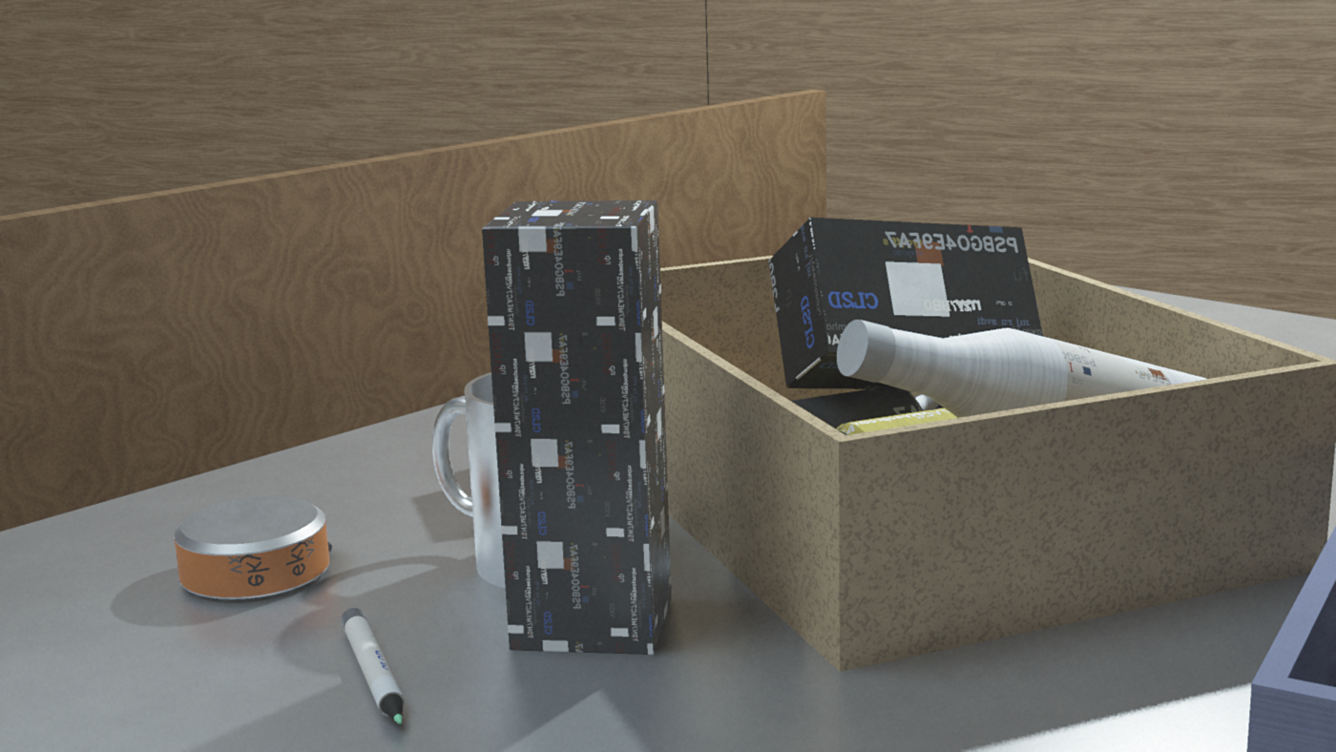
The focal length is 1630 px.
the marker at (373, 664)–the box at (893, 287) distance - 39.8 cm.
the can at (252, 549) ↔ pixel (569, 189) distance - 71.4 cm.
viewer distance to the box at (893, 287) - 100.4 cm.
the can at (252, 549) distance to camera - 90.4 cm.
